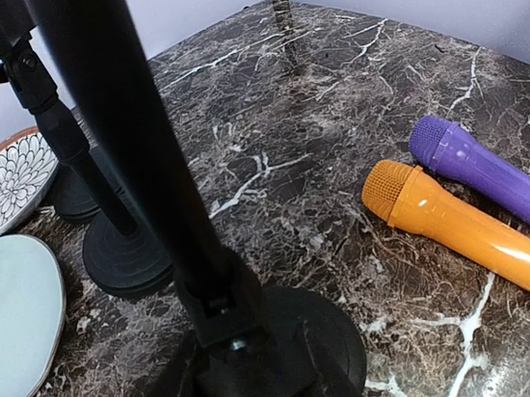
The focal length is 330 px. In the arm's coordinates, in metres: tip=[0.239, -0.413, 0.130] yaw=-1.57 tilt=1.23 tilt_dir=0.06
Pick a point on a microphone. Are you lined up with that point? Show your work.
Microphone: pixel (405, 197)
Where the gripper would land if it went straight down: (252, 342)
Gap right in the image ≈ 0.094 m
Gap up in the image ≈ 0.105 m
Image right, in the arm's axes = (cos(yaw), sin(yaw)) = (cos(-1.57), sin(-1.57)) = (0.001, -1.000)
Image up, in the arm's axes = (-sin(yaw), cos(yaw)) = (1.000, 0.001)
Move = gap right * image right + gap up * image up = 0.094 * (0.001, -1.000) + 0.105 * (1.000, 0.001) = (0.105, -0.094) m
Goal = tip + move = (0.239, -0.413) + (0.105, -0.094) = (0.344, -0.507) m
Distance to move = sqrt(0.105^2 + (-0.094)^2) = 0.141 m
Lined up (within 0.02 m)? 0.141 >= 0.02, so no
